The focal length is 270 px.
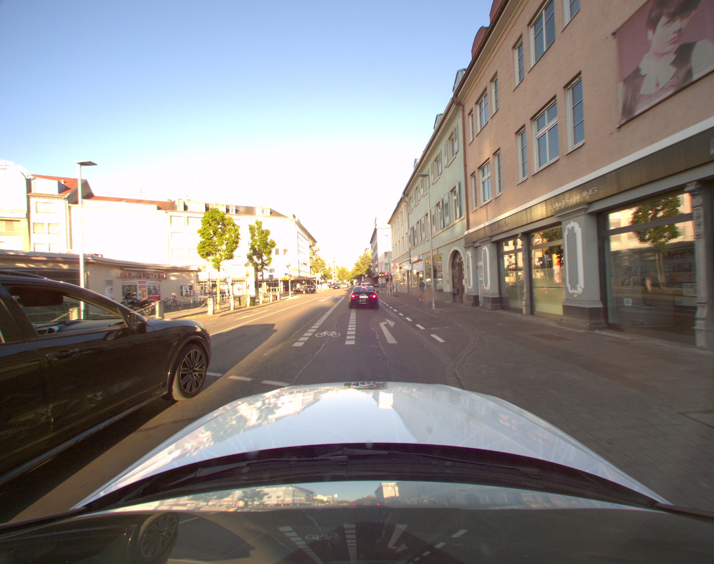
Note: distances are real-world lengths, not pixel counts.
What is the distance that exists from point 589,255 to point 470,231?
6953 millimetres

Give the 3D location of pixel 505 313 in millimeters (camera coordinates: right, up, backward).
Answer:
(5550, -1277, -10359)

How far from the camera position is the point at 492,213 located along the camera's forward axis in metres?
11.6

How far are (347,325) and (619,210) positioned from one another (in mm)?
8530

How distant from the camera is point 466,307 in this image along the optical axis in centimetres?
1357

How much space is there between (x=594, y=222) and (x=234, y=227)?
1979 centimetres

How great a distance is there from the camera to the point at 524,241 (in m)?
9.82

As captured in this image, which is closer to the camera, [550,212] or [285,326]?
[550,212]

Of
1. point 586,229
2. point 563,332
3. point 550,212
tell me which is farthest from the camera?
point 550,212

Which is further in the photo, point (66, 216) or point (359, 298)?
point (66, 216)

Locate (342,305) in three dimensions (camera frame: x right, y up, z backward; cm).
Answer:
(-142, -186, -1970)

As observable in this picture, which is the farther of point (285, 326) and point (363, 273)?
point (363, 273)

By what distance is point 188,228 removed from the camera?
5200 cm

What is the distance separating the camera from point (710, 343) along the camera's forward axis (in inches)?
189

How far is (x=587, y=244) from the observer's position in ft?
23.0

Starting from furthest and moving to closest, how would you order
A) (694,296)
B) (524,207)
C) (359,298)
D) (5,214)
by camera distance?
1. (5,214)
2. (359,298)
3. (524,207)
4. (694,296)

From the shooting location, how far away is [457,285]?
16.9m

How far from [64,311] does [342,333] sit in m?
6.63

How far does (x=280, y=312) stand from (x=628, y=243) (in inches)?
619

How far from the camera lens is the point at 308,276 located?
7605cm

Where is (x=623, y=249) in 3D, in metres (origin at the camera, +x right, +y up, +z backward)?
(6.29, 0.74, -6.42)

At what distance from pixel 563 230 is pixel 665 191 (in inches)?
91.7

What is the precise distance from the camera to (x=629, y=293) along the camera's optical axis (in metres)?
6.33
